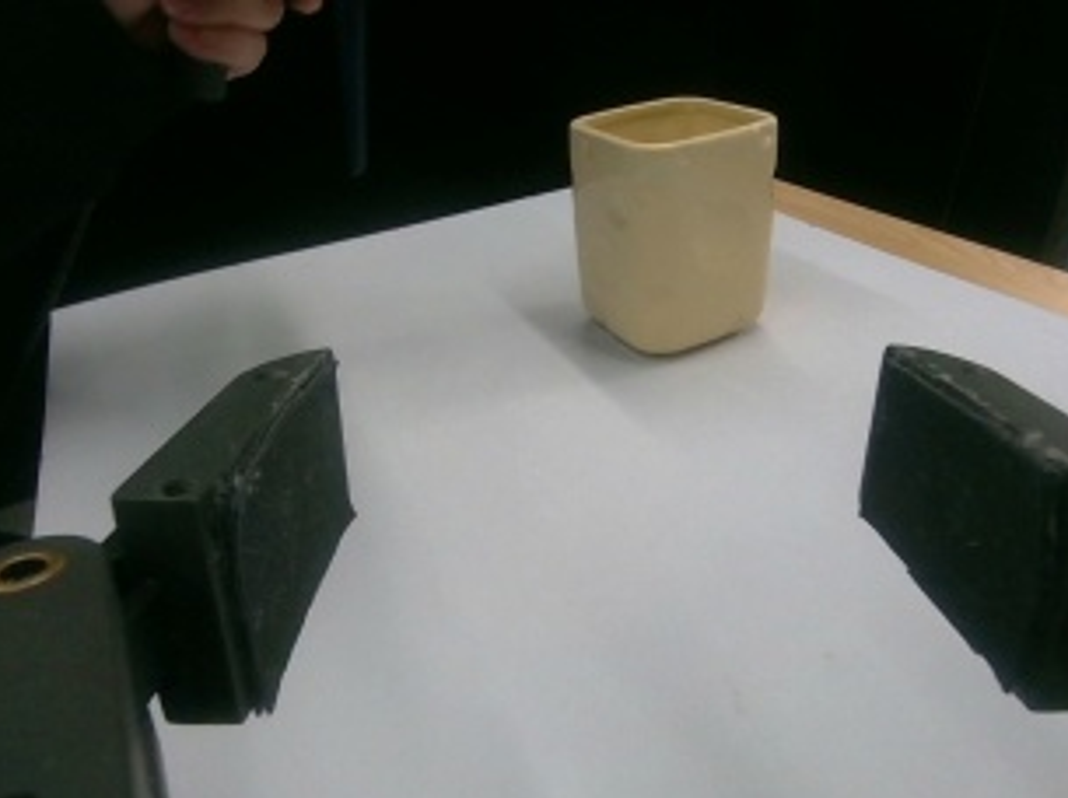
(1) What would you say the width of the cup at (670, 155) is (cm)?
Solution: 9.8 cm.
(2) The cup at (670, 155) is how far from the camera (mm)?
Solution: 335 mm.
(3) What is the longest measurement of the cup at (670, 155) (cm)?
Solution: 13.9 cm.
